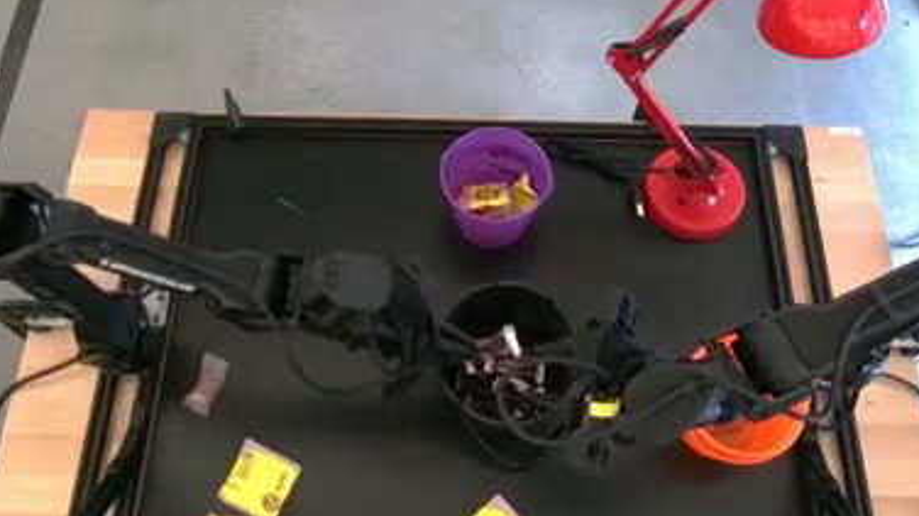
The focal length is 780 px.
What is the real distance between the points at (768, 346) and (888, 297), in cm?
10.8
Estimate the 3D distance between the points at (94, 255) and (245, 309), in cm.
14.3
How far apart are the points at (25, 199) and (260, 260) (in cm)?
21.9
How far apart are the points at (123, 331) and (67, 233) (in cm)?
25.4
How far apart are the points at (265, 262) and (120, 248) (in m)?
0.134
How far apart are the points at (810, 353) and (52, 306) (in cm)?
74.9
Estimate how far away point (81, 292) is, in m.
0.844
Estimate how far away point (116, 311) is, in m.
0.911
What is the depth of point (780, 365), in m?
0.642
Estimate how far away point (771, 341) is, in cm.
64.9
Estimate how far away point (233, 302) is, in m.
0.747
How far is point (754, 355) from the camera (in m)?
0.656
